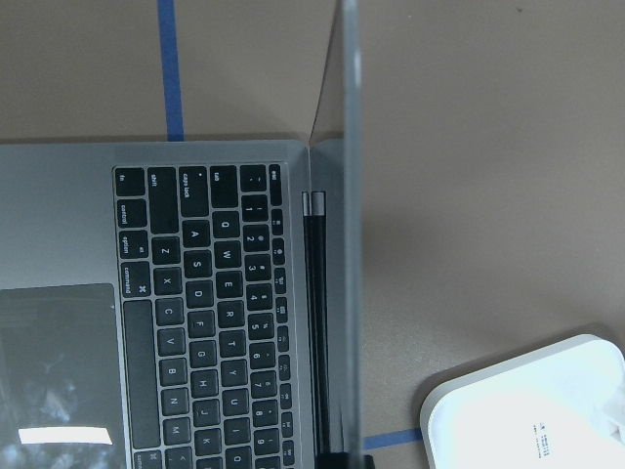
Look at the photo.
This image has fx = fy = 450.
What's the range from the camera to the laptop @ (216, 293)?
29.7 cm.

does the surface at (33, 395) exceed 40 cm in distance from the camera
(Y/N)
N.

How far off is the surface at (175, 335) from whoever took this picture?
29.4 cm.

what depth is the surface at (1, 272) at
27.4 cm.

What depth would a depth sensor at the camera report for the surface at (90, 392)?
28.7 cm.

